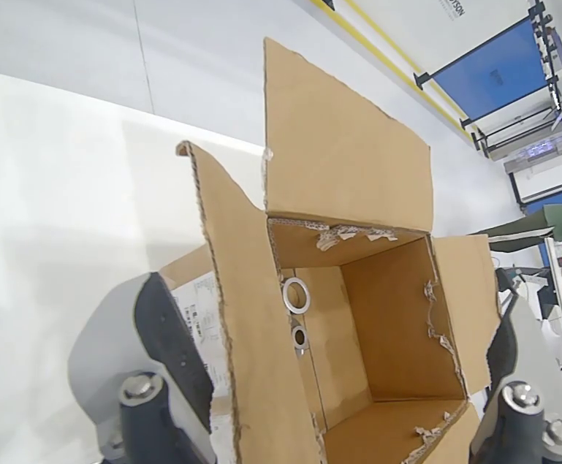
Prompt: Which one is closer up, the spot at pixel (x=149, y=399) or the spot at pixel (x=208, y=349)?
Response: That would be the spot at pixel (x=149, y=399).

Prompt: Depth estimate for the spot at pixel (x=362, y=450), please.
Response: That's 336mm.

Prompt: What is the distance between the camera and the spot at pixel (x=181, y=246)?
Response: About 398mm from the camera.

